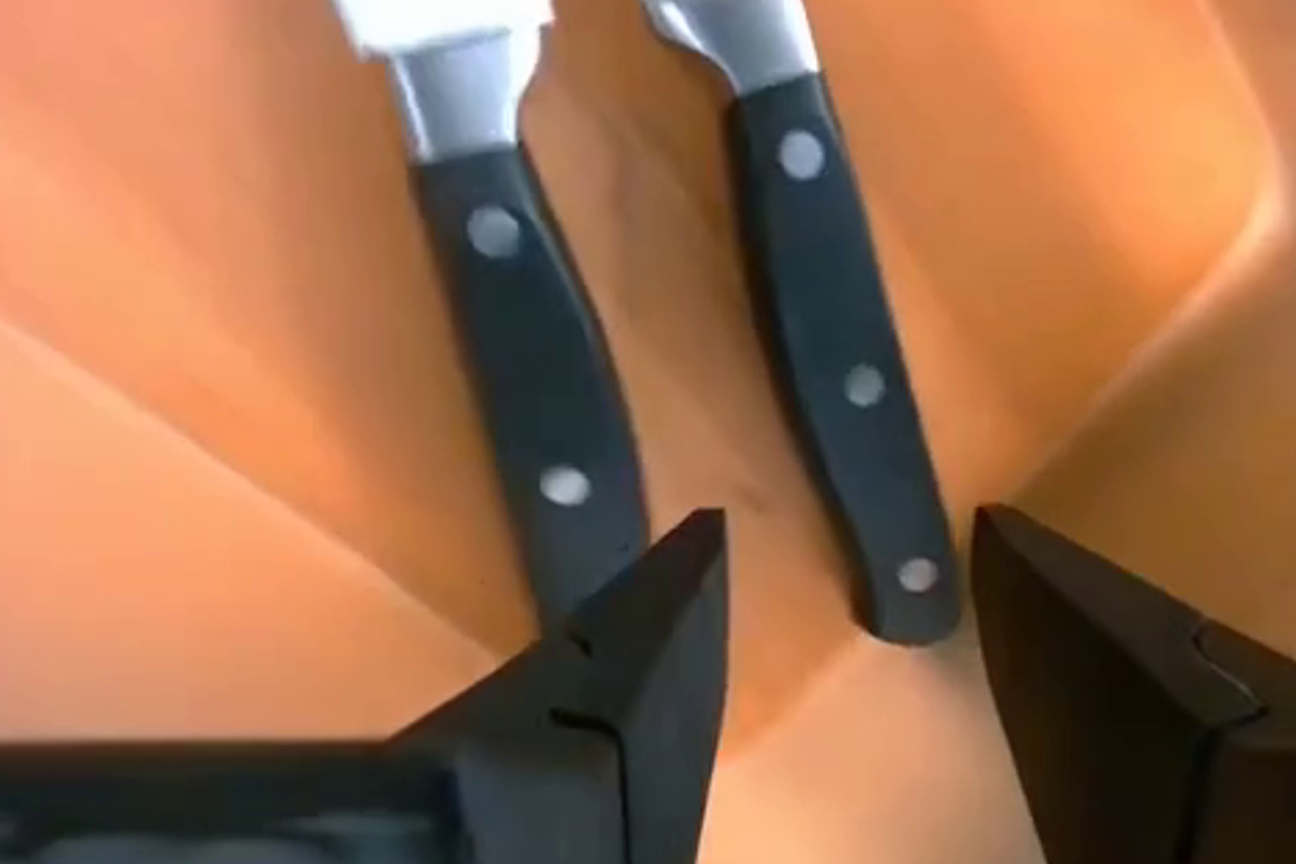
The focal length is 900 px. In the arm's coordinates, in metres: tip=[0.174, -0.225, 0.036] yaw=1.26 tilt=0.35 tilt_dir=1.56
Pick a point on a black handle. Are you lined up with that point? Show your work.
Black handle: at (821, 300)
Where the gripper would land: (751, 430)
Offset right in the image ≈ 0.007 m
Offset up in the image ≈ 0.023 m
Image right, in the arm's axes = (cos(yaw), sin(yaw)) = (cos(1.26), sin(1.26)) = (0.306, 0.952)
Image up, in the arm's axes = (-sin(yaw), cos(yaw)) = (-0.952, 0.306)
Move = offset right × image right + offset up × image up = 0.007 × (0.306, 0.952) + 0.023 × (-0.952, 0.306) = (-0.020, 0.014) m
Target = tip + move = (0.174, -0.225) + (-0.020, 0.014) = (0.154, -0.211) m
Length of the move = √((-0.020)² + 0.014²) = 0.024 m
Lined up (within 0.02 m)? 0.024 ≥ 0.02, so no
